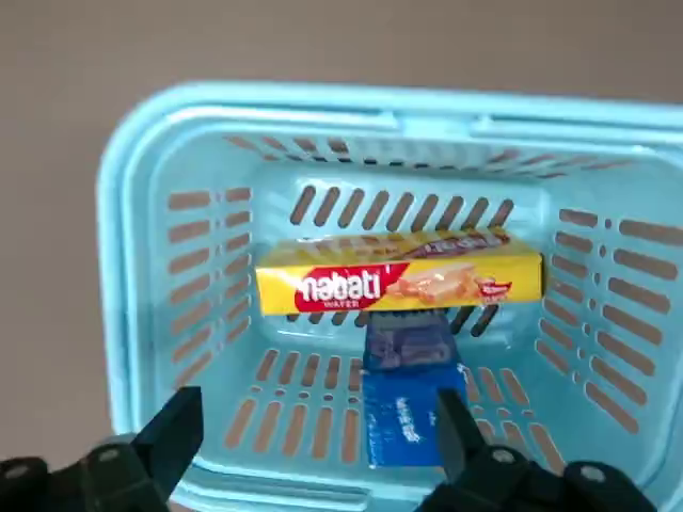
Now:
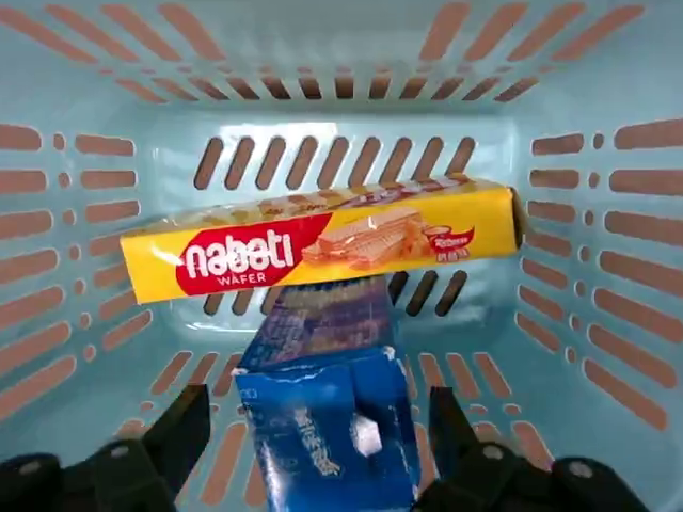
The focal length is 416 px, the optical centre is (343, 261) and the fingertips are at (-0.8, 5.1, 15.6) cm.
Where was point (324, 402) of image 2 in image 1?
[417, 395]
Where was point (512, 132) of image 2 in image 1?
[544, 199]
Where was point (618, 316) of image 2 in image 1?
[613, 353]
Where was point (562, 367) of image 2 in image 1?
[569, 386]
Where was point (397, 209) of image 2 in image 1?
[457, 263]
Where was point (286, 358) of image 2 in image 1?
[390, 366]
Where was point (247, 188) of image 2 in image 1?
[331, 226]
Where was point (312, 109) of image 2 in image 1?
[388, 171]
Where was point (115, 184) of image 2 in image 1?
[240, 221]
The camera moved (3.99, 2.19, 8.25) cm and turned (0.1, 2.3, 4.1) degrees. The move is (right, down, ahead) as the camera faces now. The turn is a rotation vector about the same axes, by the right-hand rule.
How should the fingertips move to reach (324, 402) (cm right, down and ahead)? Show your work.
In image 1: (417, 395)
Lens distortion: small
Without the rotation = (417, 395) rotated by (-0.1, -2.3, -4.1) degrees = (409, 390)
Parallax in x = 409 - 324 = 85 px
Pixels from centre = 409 - 343 = 66 px
Depth = (focal length × move right - pixels from centre × move ahead) / parallax = (416 × 3.99 - 66 × 8.25) / 85 = (1659.84 - 544.5) / 85 = 1115.34 / 85 = 13.1 cm
Right of the camera = (x - centre x) × depth / focal length = (324 - 343) × 13.1 / 416 = -0.6 cm
Down from the camera = (y - centre y) × depth / focal length = (402 - 261) × 13.1 / 416 = 4.4 cm
Offset = (right, down, depth) - fingertips = (-0.6, 4.4, 13.1) - (-0.8, 5.1, 15.6) = (0.2, -0.7, -2.5) cm
Between the fingers? yes
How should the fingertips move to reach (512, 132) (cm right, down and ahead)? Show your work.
In image 1: (544, 199)
Lens distortion: small
Without the rotation = (544, 199) rotated by (-0.1, -2.3, -4.1) degrees = (519, 187)
Parallax in y = 187 - 132 = 55 px
Pixels from centre = 187 - 261 = -74 px
Depth = (focal length × move down - pixels from centre × move ahead) / parallax = (416 × 2.19 - (-74) × 8.25) / 55 = (911.04 - (-610.5)) / 55 = 1521.54 / 55 = 27.7 cm
Right of the camera ≈ 11.4 cm
Down from the camera ≈ -8.7 cm
Offset = (right, down, depth) - fingertips = (11.4, -8.7, 27.7) - (-0.8, 5.1, 15.6) = (12.2, -13.8, 12.1) cm
Between the fingers? no
